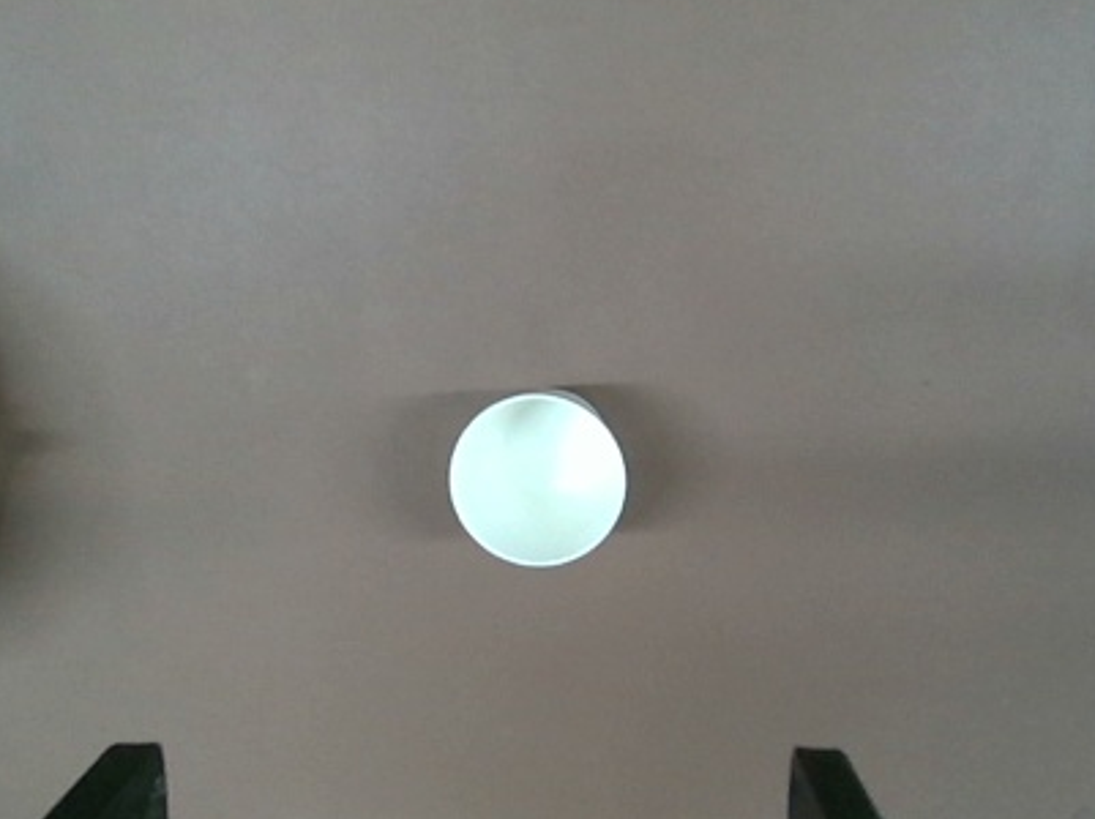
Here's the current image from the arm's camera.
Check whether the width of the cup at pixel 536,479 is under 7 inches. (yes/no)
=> yes
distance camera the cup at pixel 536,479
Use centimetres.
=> 50.5 centimetres
